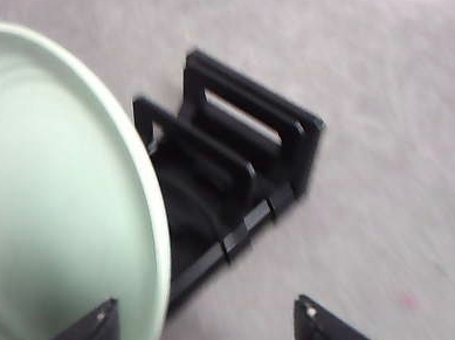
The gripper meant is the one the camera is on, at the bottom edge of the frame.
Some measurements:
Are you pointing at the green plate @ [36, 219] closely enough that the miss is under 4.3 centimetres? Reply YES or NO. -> NO
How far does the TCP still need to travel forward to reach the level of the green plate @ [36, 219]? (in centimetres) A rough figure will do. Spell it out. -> fifteen centimetres
